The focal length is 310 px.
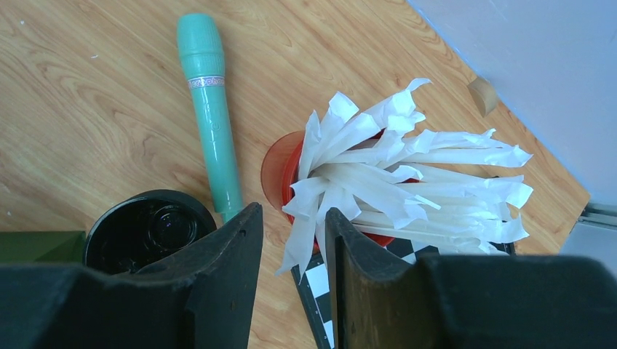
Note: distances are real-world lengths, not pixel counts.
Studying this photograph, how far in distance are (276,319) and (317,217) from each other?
263mm

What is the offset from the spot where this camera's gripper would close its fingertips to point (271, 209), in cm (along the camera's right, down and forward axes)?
(-3.4, 2.6, 22.3)

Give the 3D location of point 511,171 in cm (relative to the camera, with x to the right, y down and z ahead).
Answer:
(31.1, -0.2, 46.8)

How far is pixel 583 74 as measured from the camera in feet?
1.134

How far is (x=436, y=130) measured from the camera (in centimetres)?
42.8

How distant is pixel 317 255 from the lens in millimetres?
371

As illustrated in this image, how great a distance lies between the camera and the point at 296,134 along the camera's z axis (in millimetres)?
358

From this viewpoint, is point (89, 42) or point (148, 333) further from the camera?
point (89, 42)

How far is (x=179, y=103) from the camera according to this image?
33.8cm

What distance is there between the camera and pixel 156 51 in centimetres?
32.8

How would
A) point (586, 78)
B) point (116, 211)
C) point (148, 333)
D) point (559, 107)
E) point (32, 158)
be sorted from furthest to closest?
point (559, 107) → point (586, 78) → point (32, 158) → point (116, 211) → point (148, 333)

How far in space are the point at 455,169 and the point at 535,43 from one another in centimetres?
17.3

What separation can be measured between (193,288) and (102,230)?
0.198m

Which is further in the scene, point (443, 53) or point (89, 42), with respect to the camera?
point (443, 53)

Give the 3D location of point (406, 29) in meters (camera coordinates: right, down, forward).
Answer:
(0.132, -0.187, 0.406)

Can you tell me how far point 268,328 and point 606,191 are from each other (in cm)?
55.4

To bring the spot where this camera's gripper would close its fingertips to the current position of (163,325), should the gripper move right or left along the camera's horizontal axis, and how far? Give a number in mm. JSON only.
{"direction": "left", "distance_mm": 20}

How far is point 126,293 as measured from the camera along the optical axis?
45mm

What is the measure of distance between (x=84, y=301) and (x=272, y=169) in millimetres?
313

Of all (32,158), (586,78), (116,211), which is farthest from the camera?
(586,78)

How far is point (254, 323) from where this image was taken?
37.6cm

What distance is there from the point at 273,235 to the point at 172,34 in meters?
0.251

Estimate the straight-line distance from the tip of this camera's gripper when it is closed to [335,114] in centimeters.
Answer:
5.4

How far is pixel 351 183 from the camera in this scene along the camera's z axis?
6.83 inches

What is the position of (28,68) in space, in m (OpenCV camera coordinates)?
(-0.268, -0.101, 0.299)

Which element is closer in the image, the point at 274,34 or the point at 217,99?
the point at 217,99

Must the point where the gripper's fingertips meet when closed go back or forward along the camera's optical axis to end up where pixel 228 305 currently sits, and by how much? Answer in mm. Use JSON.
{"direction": "back", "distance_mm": 62}
